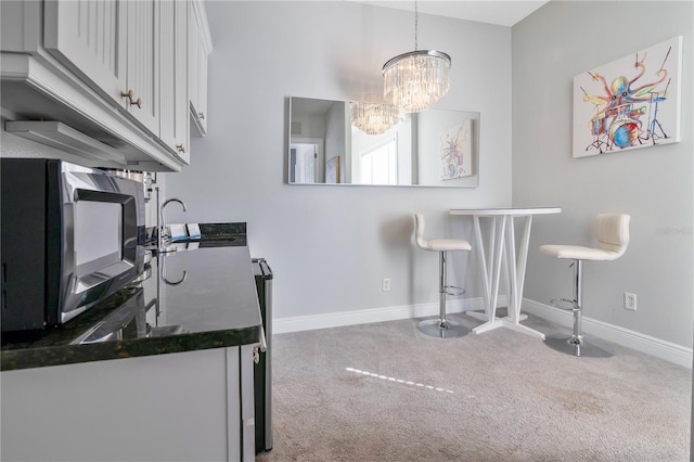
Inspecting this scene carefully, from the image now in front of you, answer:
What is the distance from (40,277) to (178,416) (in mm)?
325

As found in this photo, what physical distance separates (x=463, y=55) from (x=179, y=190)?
115 inches

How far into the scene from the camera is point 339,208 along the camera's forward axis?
2.94 meters

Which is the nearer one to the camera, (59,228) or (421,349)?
(59,228)

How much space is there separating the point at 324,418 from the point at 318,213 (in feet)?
5.44

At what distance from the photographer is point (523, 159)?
331cm

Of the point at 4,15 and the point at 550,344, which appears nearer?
the point at 4,15

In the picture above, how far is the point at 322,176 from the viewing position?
9.26 feet

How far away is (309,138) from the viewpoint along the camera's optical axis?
2.79m

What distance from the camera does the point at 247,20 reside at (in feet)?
8.72

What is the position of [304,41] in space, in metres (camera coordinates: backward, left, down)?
(-2.80, 0.36, -1.61)

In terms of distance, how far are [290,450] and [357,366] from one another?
0.83m

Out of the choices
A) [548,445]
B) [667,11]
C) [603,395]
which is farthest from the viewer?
[667,11]

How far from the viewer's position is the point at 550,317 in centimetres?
304

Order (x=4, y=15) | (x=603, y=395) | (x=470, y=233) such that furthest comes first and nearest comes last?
(x=470, y=233)
(x=603, y=395)
(x=4, y=15)

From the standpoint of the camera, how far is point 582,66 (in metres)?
2.74

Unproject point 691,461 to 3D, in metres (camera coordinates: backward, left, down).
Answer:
(-0.86, -0.90, 0.60)

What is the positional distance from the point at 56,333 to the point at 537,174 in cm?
356

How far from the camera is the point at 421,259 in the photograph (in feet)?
10.4

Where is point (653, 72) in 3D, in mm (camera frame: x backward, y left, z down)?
(-2258, -2100, -1089)

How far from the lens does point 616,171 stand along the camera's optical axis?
250cm

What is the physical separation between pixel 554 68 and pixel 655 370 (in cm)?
251

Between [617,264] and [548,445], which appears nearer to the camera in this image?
[548,445]
